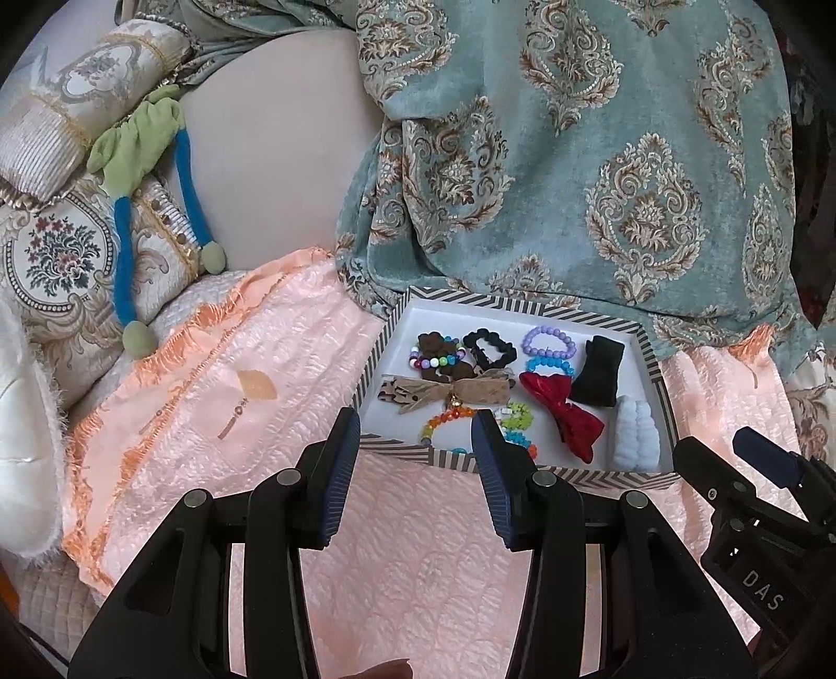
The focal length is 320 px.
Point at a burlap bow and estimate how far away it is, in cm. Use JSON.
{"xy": [491, 387], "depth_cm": 31.1}
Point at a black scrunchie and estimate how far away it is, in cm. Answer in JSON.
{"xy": [509, 354], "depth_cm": 36.6}
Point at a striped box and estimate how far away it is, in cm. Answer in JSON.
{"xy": [590, 479], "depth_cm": 23.4}
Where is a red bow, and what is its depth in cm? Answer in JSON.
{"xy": [579, 428], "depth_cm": 27.2}
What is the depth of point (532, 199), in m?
0.40
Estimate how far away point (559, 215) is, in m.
0.40
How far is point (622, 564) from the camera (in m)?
0.05
